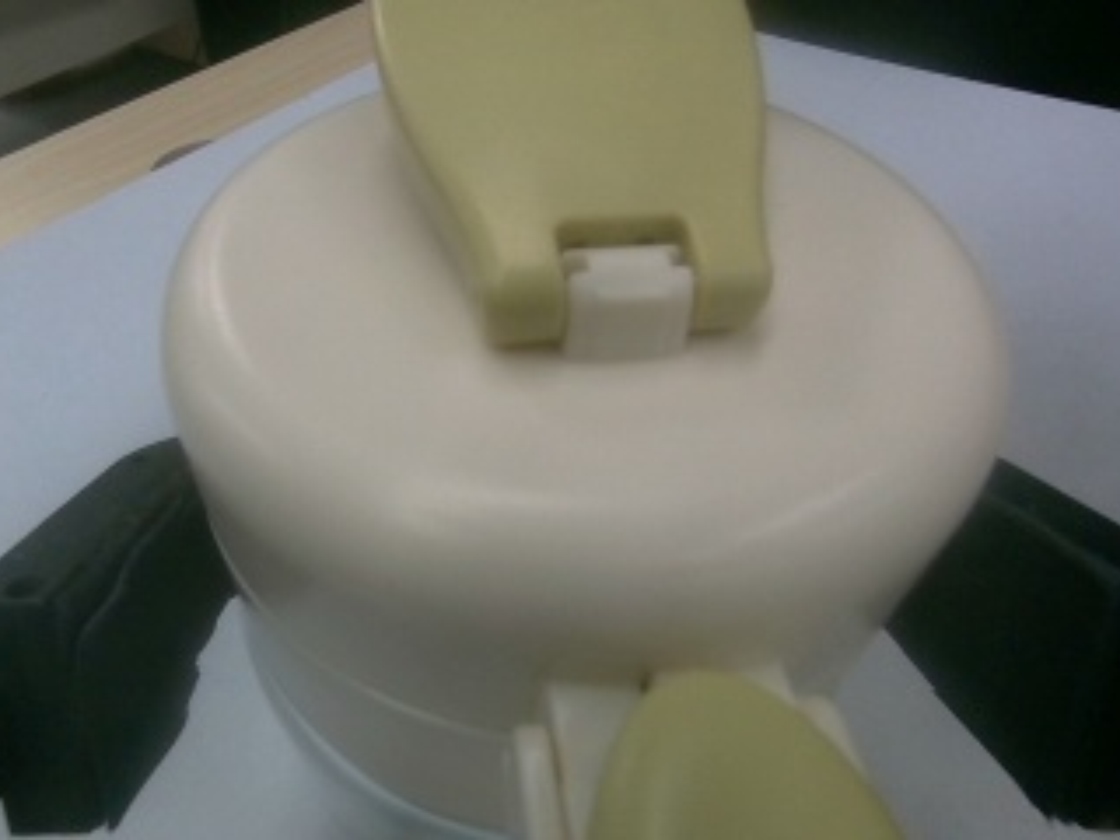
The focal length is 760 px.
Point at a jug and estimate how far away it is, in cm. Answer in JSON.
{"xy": [582, 344], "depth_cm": 5.9}
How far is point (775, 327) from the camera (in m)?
0.06
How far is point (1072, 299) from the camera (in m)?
0.25
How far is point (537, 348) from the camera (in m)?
0.06
